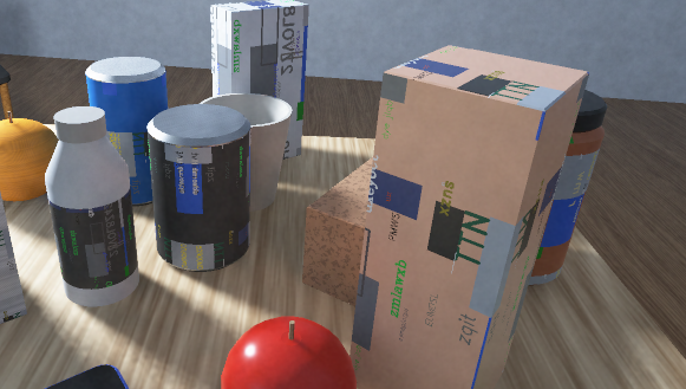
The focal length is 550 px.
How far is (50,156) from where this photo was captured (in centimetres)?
45.2

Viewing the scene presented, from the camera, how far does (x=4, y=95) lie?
5.602 ft

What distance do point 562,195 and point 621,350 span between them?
105 millimetres

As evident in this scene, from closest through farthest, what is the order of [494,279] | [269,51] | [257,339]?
[494,279], [257,339], [269,51]

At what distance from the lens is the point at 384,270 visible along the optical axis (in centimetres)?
28.5

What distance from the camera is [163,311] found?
1.208 ft

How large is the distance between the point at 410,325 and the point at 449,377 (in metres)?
0.03

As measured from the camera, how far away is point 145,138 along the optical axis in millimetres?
451

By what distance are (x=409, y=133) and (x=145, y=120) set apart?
279 mm

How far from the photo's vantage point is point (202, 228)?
38.6 centimetres

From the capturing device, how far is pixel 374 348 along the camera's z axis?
12.18 inches

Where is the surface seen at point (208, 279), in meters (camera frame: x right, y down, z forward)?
(-0.100, 0.063, 0.402)

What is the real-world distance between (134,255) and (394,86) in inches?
9.17

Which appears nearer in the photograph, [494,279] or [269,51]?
[494,279]

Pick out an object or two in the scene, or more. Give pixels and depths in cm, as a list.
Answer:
- bottle (91, 211): 33.0 cm
- box (262, 54): 51.4 cm
- can (201, 186): 36.9 cm

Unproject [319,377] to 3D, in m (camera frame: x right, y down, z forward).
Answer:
(-0.012, 0.085, 0.260)

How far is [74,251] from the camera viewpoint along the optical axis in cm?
34.2
